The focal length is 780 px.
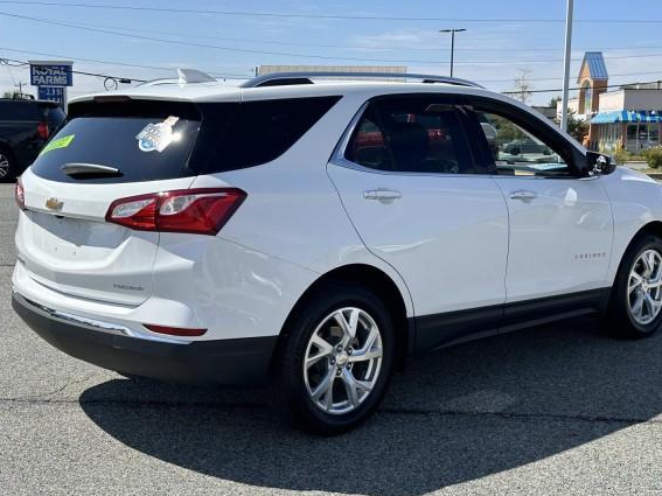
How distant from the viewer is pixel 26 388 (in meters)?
4.72

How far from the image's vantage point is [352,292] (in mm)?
3951

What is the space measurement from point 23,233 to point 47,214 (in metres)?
0.38

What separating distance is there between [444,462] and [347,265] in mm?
1058

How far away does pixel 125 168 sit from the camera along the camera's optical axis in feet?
12.2

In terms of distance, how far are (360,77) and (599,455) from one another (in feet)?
8.09

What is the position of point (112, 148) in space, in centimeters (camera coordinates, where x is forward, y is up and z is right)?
(388, 49, -108)

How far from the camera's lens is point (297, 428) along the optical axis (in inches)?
156

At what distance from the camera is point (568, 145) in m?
5.22

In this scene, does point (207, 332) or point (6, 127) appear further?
point (6, 127)

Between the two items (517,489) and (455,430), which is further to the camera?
(455,430)

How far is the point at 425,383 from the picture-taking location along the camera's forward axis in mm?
4857

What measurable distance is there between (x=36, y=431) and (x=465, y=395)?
2.38 m

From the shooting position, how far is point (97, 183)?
375 centimetres

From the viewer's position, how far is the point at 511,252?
4713 millimetres

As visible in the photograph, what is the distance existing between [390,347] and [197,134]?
1.51 metres

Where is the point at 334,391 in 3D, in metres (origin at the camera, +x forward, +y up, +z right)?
(4.08, -0.75, 0.02)

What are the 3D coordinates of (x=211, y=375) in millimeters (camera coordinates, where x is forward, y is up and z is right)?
(3589, -581, -544)

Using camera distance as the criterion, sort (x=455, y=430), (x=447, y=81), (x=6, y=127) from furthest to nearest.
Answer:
(x=6, y=127) > (x=447, y=81) > (x=455, y=430)

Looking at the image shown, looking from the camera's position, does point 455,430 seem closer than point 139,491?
No

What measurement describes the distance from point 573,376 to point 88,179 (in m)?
3.18

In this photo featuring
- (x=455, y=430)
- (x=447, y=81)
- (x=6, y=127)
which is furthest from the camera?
(x=6, y=127)

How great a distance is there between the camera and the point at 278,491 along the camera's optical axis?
11.2 ft
